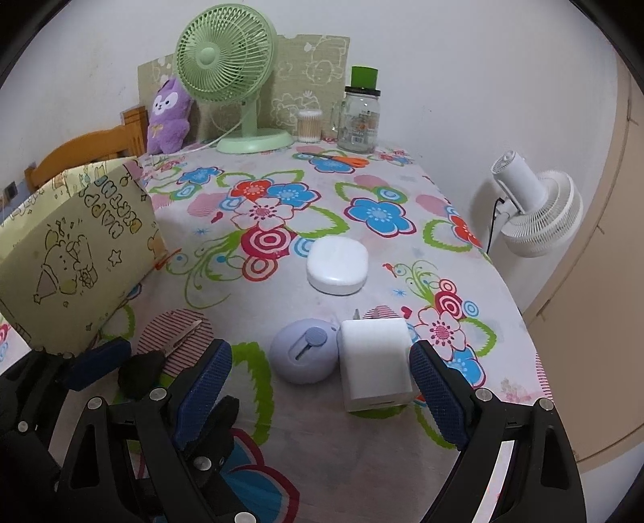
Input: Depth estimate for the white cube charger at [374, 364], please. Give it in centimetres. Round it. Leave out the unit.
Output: 11
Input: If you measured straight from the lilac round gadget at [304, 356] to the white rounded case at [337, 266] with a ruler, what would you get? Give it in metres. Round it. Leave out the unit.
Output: 0.07
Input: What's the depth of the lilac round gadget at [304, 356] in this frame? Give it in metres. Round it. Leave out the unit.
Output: 0.13
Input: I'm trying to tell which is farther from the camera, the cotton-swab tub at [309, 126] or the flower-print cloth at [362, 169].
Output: cotton-swab tub
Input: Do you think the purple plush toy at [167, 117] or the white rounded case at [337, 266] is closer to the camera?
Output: white rounded case
